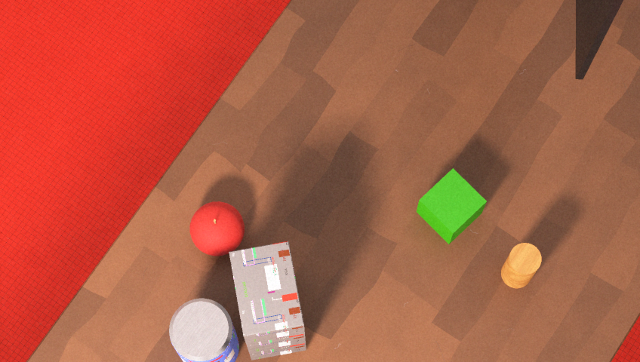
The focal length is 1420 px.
- depth of the cube at 450,206: 5 ft
- depth of the cylinder at 521,265: 5 ft
- depth of the box at 268,300: 5 ft
- depth of the point at 159,167: 9 ft
- depth of the point at 616,25: 6 ft
